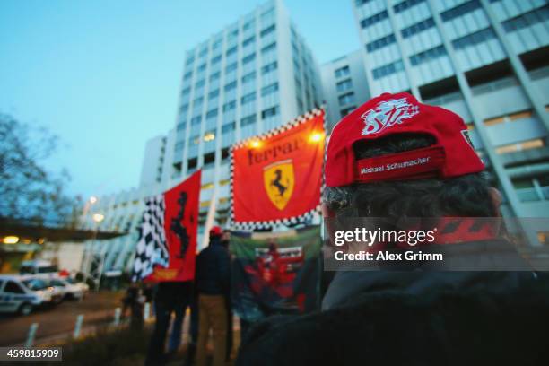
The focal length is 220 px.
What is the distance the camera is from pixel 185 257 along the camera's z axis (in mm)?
3555

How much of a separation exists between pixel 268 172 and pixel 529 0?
2169cm

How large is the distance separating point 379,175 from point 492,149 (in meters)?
17.6

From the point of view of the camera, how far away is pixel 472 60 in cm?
1484

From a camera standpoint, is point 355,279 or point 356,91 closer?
point 355,279

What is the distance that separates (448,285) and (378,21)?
79.3ft

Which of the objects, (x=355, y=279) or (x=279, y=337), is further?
(x=355, y=279)

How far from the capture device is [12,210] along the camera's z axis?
341 inches

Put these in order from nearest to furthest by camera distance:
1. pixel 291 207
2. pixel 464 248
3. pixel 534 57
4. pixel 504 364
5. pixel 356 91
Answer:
pixel 504 364 < pixel 464 248 < pixel 291 207 < pixel 534 57 < pixel 356 91

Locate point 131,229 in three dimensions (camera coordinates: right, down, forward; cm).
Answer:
(-1960, 633, 3030)

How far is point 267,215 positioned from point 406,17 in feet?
72.4

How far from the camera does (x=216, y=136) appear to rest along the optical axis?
24.8 meters

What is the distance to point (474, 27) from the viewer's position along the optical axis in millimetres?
15039

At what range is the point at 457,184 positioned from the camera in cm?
68

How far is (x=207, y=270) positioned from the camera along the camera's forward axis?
3.23 m

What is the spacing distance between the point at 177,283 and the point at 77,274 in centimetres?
2439

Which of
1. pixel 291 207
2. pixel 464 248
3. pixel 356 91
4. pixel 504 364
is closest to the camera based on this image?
pixel 504 364

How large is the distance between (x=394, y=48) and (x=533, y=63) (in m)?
8.41

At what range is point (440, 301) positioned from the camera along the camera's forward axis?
0.41 meters

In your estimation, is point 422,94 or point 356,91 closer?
point 422,94

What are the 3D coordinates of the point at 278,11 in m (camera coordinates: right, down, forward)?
(0.47, -20.16, 25.95)

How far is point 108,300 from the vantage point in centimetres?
1324

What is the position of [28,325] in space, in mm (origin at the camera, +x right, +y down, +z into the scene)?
(-8631, 4983, 7750)
